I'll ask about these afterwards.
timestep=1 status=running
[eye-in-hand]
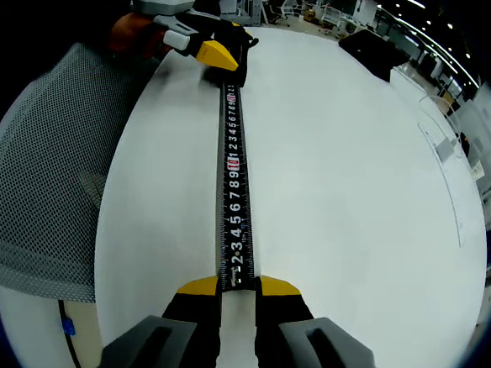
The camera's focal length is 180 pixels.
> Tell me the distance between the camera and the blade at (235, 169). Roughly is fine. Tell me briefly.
Roughly 0.15 m from the viewpoint.
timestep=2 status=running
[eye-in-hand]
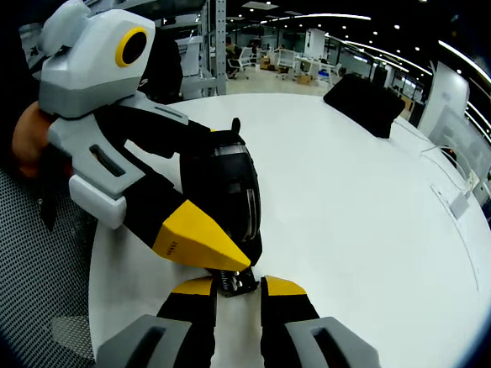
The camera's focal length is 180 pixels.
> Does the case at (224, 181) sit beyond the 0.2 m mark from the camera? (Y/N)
N
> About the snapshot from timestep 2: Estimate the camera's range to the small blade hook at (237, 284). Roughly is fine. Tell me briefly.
0.11 m, roughly.
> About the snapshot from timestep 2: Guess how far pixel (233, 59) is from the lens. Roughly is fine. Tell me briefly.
2.75 m, roughly.
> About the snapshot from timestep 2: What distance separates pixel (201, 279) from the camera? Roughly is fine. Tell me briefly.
I'd say 0.09 m.
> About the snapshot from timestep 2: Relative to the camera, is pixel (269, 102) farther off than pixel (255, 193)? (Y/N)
Y
